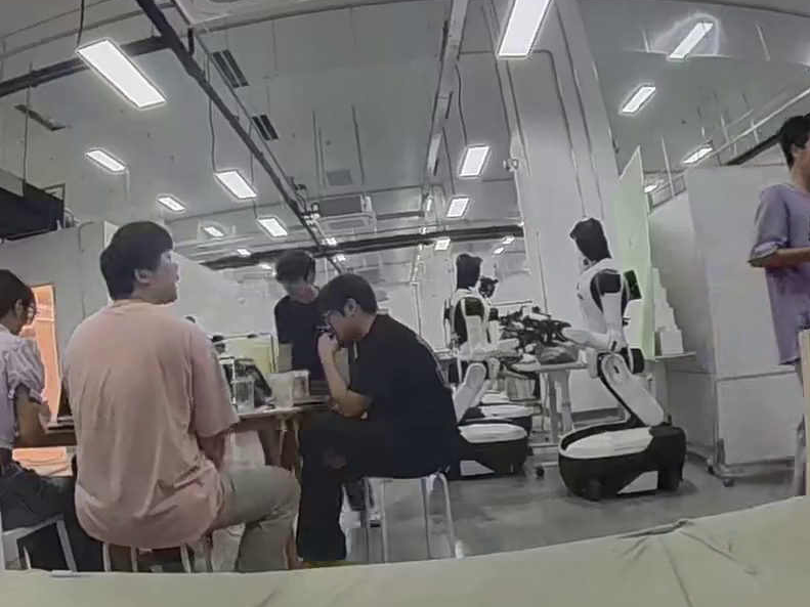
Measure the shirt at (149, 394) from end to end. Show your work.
Real span ≈ 70.2 cm
Edge pixels: (141, 302), (164, 548)
Apparent span = √((164 - 141)² + (548 - 302)²) = 247 px
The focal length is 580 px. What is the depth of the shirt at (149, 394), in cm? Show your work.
Depth = focal length × real span / apparent span = 580 × 70.2 / 247 = 164.8 cm
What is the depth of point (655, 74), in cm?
613.3
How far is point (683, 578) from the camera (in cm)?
82.0
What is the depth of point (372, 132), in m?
8.066
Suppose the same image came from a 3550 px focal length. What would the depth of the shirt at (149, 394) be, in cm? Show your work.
Depth = focal length × real span / apparent span = 3550 × 70.2 / 247 = 1008.9 cm
